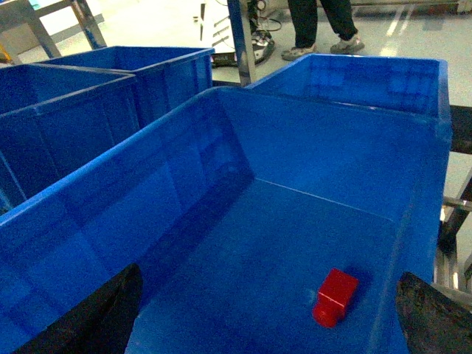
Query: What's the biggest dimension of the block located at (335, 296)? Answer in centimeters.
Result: 6 cm, roughly.
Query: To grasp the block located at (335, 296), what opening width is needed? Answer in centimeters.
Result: It measures about 3 cm.
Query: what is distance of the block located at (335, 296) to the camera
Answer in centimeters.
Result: Approximately 30 cm.
